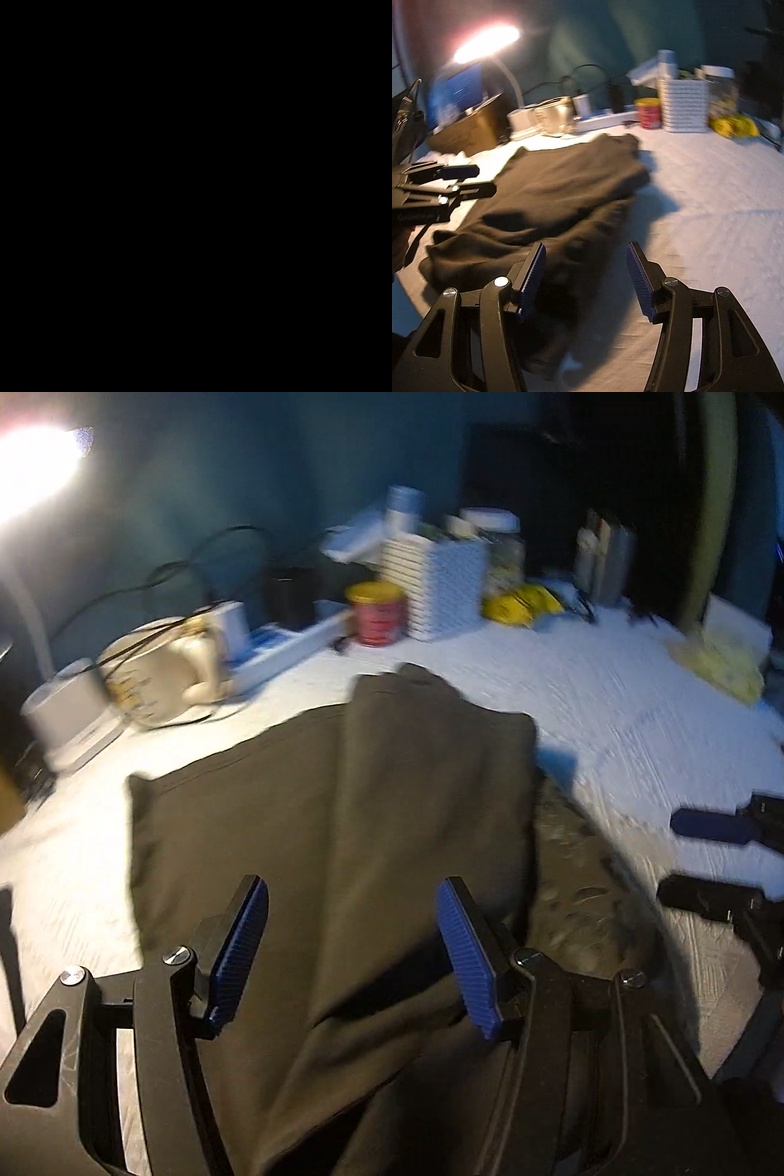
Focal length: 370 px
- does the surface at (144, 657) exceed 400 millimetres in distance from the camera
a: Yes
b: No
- b
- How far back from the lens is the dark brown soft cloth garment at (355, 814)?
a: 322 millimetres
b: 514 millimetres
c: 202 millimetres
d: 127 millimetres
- c
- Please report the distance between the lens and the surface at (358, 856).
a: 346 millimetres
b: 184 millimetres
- b
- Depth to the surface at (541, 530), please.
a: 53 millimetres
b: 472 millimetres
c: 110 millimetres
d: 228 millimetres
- b
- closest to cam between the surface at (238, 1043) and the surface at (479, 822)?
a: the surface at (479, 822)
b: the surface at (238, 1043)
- b
